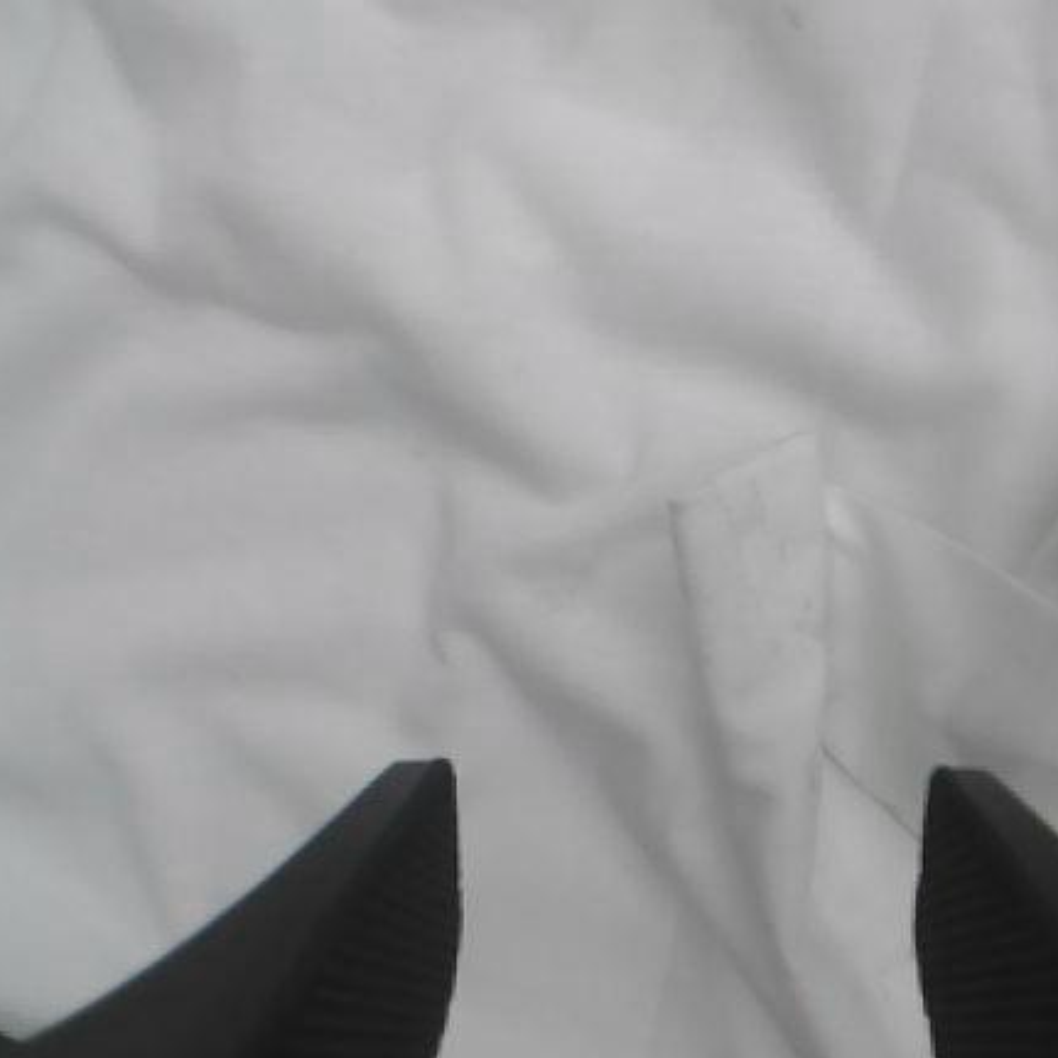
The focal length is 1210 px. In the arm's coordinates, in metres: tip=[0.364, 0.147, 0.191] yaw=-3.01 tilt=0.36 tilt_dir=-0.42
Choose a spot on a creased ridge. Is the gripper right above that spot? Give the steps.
Creased ridge: pixel (752, 565)
Spot straight below the gripper: (849, 627)
Gap right in the picture ~ -0.017 m
Gap up in the picture ~ 0.009 m
Picture right, in the arm's axes = (cos(yaw), sin(yaw)) = (cos(-3.01), sin(-3.01)) = (-0.991, -0.131)
Picture up, in the arm's axes = (-sin(yaw), cos(yaw)) = (0.131, -0.991)
Move = gap right * picture right + gap up * picture up = -0.017 * (-0.991, -0.131) + 0.009 * (0.131, -0.991) = (0.018, -0.007) m
Target = tip + move = (0.364, 0.147) + (0.018, -0.007) = (0.382, 0.140) m
Distance to move = sqrt(0.018**2 + (-0.007)**2) = 0.019 m
Lined up (within 0.02 m)? 0.019 < 0.02, so yes
